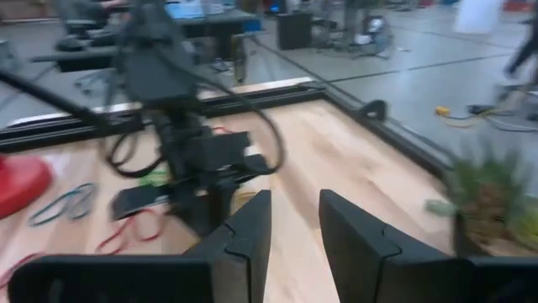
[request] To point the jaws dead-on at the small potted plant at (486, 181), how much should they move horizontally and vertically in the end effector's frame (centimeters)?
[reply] The sideways and vertical offset from the gripper's axis to the small potted plant at (486, 181) is 19.5cm right and 6.0cm down.
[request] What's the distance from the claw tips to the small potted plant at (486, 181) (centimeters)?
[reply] The separation between the fingertips and the small potted plant at (486, 181) measures 24.6cm.
